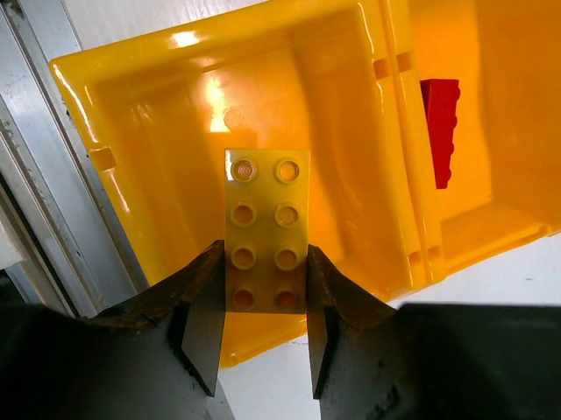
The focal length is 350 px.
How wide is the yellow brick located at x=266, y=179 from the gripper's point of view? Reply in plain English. Roughly 1.2 in.
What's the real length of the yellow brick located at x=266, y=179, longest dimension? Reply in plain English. I'd guess 2.4 in.
